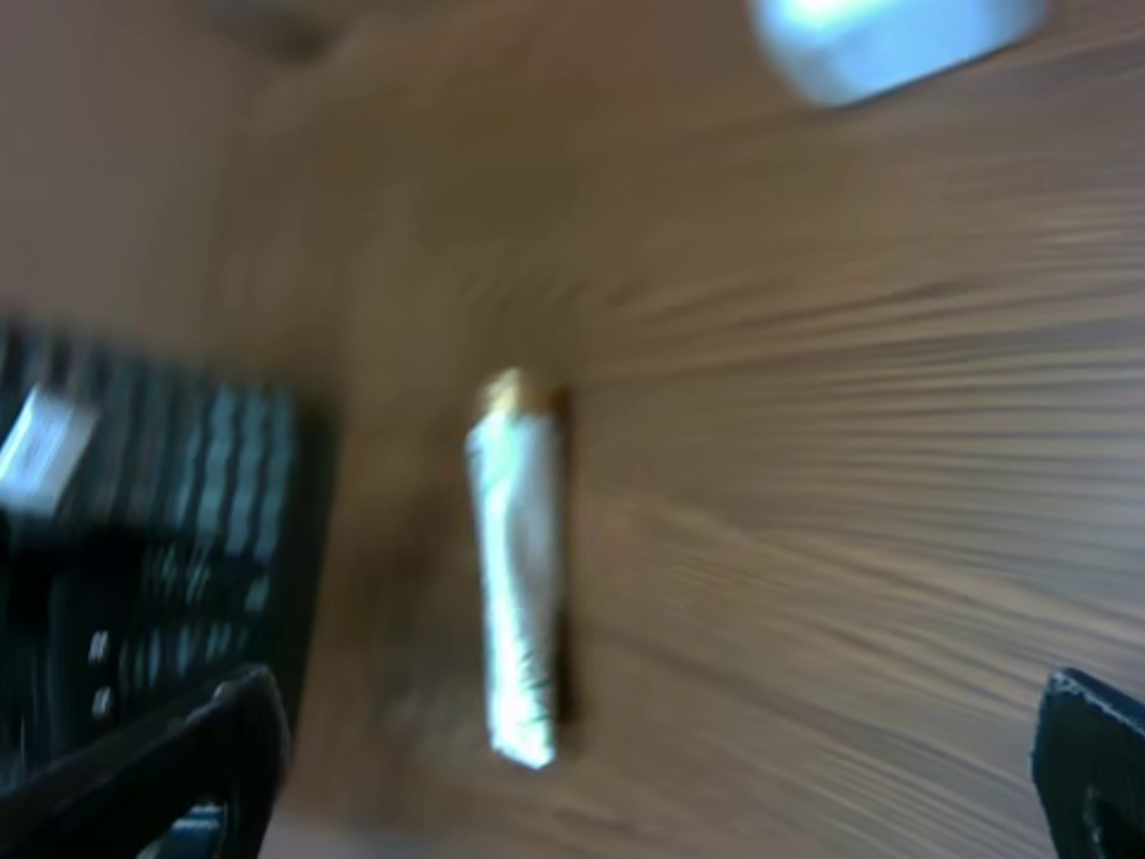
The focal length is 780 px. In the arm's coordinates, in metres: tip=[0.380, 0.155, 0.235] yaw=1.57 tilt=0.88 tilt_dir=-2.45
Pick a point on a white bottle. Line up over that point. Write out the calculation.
White bottle: pixel (850, 48)
Where the gripper would land: (1065, 631)
Offset right in the picture ~ -0.059 m
Offset up in the picture ~ 0.254 m
Picture right, in the arm's axes = (cos(yaw), sin(yaw)) = (cos(1.57), sin(1.57)) = (0.001, 1.000)
Picture up, in the arm's axes = (-sin(yaw), cos(yaw)) = (-1.000, 0.001)
Move = offset right * picture right + offset up * picture up = -0.059 * (0.001, 1.000) + 0.254 * (-1.000, 0.001) = (-0.254, -0.059) m
Goal = tip + move = (0.380, 0.155) + (-0.254, -0.059) = (0.126, 0.096) m
Distance to move = sqrt((-0.254)**2 + (-0.059)**2) = 0.261 m
Lined up before the move (within 0.02 m)? 0.261 >= 0.02, so no
